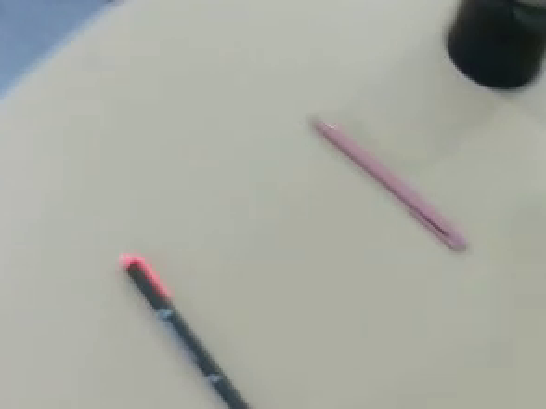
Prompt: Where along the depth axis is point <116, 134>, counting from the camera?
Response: 48.9 centimetres.

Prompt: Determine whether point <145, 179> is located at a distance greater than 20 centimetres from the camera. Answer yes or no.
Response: Yes.

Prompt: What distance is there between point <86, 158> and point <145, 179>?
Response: 5.0 centimetres.

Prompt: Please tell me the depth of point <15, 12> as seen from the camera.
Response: 176.7 centimetres.

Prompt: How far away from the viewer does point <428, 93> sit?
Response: 50.0 centimetres.

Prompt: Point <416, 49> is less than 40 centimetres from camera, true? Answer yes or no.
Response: No.

